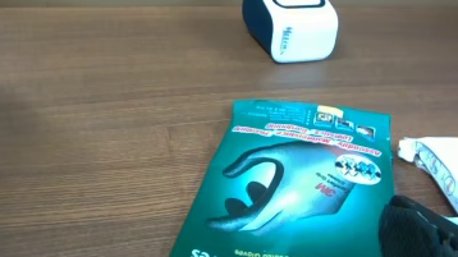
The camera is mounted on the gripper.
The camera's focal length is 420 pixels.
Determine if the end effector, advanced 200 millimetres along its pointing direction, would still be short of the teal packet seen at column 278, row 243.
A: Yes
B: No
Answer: B: No
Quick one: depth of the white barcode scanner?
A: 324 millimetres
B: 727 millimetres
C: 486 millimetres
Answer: C: 486 millimetres
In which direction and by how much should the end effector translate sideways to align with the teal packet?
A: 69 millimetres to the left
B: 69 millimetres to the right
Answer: B: 69 millimetres to the right
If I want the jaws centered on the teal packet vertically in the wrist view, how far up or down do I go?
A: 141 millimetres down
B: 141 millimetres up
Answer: A: 141 millimetres down
